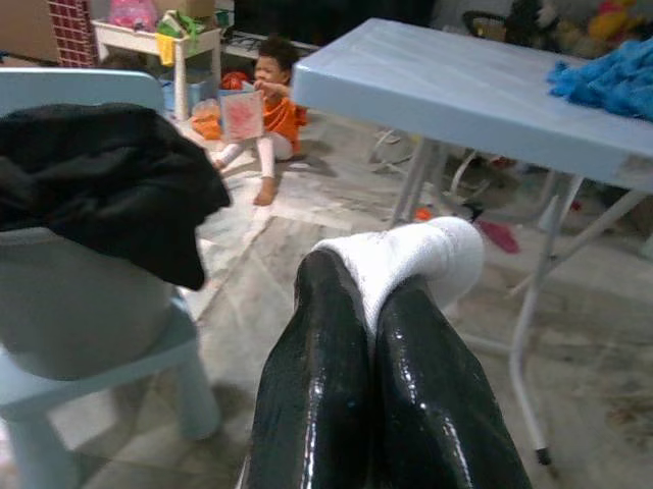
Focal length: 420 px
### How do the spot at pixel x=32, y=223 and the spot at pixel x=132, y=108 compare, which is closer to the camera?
spot at pixel x=32, y=223

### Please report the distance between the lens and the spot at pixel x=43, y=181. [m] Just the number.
0.422

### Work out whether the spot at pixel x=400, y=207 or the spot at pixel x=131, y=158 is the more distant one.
spot at pixel x=400, y=207

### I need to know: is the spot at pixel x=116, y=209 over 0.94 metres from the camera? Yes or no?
No

